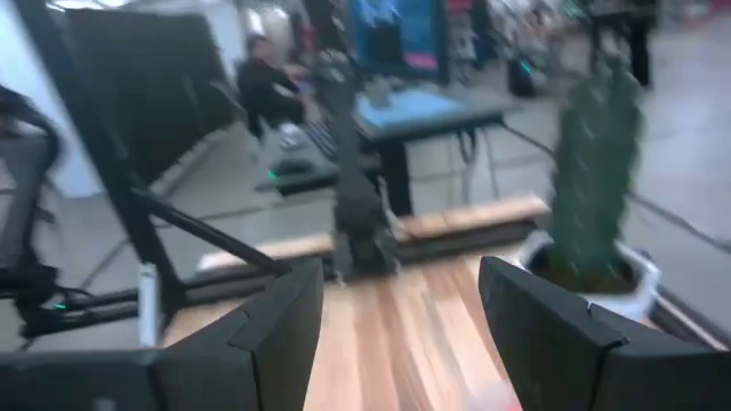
How far back from the lens is the spot at pixel (620, 177) (centimetres)? Leave out the unit. 33.9
What depth does the camera see the spot at pixel (178, 62) at (centimetres)? Leave out the unit. 392.7
Give the depth of the spot at pixel (533, 202) relative to the camera. In centimetres, please. Leave out the unit. 80.6
For the spot at pixel (626, 262) and the spot at pixel (151, 327), which is farther from the camera? spot at pixel (151, 327)
is the spot at pixel (532, 97) further away than 1100 cm from cam
Write 1 for yes and 0 for no. 0
For this image, determine the depth of the spot at pixel (70, 260). In centimetres, please. Leave out the unit. 273.0
